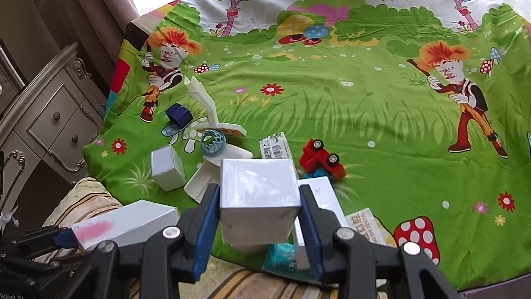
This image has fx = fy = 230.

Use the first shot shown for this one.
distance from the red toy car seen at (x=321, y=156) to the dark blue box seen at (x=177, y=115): 10 inches.
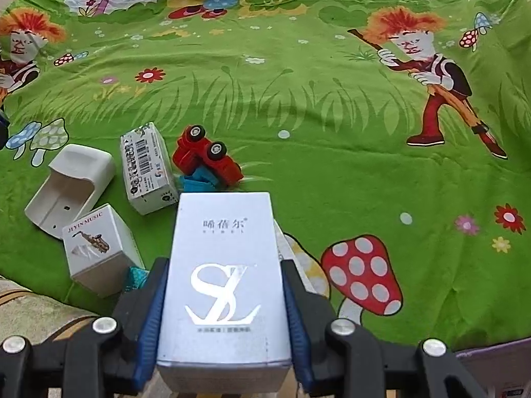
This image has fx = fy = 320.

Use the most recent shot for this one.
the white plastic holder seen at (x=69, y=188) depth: 10 inches.
